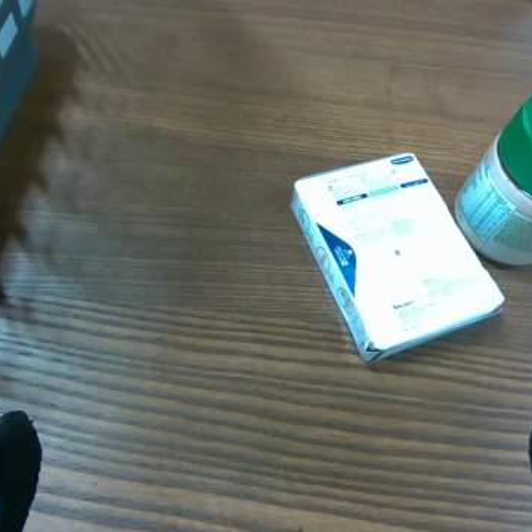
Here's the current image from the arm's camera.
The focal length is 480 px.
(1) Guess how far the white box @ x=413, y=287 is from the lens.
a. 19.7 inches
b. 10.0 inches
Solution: b
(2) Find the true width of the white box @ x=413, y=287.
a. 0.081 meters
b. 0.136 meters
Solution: a
